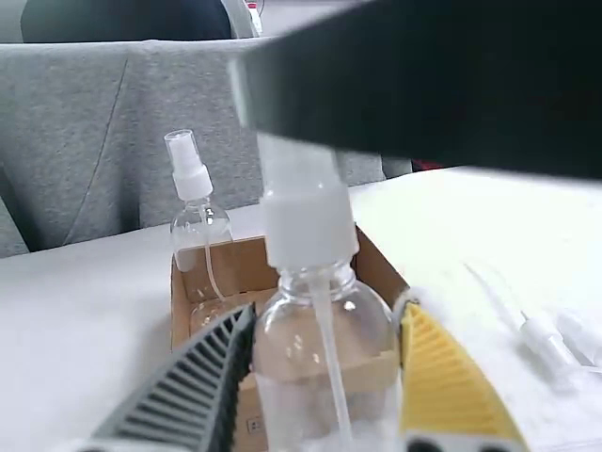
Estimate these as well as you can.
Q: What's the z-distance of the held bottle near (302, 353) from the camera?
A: 10.9cm
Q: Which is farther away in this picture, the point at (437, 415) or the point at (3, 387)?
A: the point at (3, 387)
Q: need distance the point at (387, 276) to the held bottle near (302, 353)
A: 23.0cm
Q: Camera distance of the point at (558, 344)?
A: 28.6cm
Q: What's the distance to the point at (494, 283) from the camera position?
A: 38.4cm
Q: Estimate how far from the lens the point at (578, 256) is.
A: 41.2cm
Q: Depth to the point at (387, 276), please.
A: 32.9cm
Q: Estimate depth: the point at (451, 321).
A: 34.5cm
